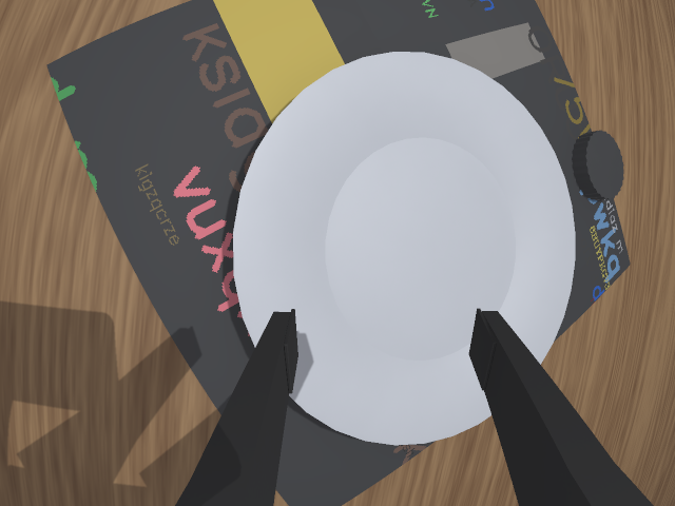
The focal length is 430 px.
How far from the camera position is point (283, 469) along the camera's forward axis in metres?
0.22

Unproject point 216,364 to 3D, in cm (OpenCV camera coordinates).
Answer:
(-6.1, 5.6, 20.4)

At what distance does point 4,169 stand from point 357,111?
18.4 cm

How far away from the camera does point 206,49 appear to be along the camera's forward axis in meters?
0.20

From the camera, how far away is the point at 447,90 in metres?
0.23

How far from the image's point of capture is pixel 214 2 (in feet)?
0.64

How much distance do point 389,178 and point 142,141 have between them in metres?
0.13

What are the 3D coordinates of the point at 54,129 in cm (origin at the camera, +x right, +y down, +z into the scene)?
(-13.9, -6.0, 17.3)

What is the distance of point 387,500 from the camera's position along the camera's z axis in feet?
0.79

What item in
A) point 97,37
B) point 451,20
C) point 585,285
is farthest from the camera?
point 585,285

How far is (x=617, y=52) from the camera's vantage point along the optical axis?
1.017 feet

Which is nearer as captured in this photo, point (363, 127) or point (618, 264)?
point (363, 127)

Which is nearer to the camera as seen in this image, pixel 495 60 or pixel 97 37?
pixel 97 37

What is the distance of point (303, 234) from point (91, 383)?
13.2 centimetres

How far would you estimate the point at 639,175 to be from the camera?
1.048ft

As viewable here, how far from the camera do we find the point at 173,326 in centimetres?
19.6

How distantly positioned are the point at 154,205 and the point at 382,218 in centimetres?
11.7

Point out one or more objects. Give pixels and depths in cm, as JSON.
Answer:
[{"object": "cap", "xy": [598, 166], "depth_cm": 27.5}, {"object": "plate", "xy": [402, 240], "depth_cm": 23.1}]
